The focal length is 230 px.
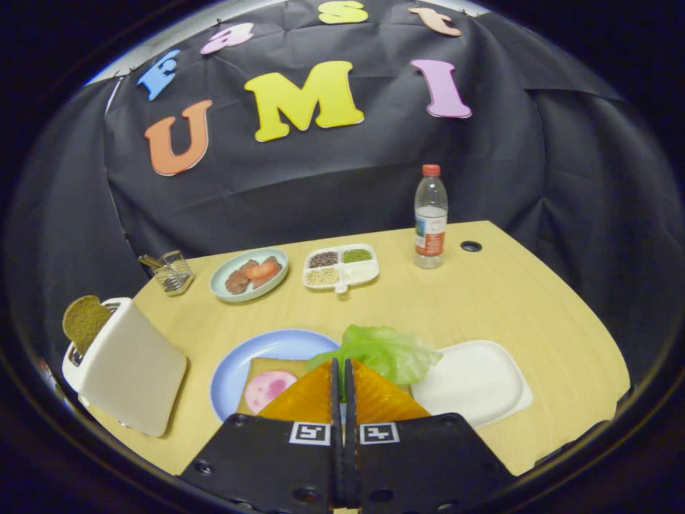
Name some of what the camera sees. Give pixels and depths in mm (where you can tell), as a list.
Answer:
- white toaster (130, 371)
- clear water bottle (430, 218)
- leafy greens (387, 351)
- white divided tray (342, 268): 487 mm
- blue plate (244, 357): 289 mm
- small wire basket (174, 273)

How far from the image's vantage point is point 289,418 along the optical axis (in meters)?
0.07

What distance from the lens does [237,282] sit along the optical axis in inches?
19.37

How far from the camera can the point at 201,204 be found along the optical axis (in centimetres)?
69.4

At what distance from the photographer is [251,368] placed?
0.866ft

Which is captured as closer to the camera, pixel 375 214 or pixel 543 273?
pixel 543 273

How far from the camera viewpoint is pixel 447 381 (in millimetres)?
215

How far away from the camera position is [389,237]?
2.044 feet

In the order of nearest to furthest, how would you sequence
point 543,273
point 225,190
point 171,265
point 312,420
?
point 312,420, point 543,273, point 171,265, point 225,190

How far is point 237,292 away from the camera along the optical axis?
1.517ft

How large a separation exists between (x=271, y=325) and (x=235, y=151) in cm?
63.7

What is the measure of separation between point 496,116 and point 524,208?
17.26 inches

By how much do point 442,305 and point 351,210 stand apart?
497 millimetres

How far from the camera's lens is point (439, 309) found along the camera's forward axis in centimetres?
34.7

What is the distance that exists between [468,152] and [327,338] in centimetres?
79.1

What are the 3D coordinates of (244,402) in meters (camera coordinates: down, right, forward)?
(0.204, -0.124, 0.207)

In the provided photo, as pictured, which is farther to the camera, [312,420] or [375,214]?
[375,214]

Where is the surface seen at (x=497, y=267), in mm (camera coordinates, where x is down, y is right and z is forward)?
(24, 332, 411)
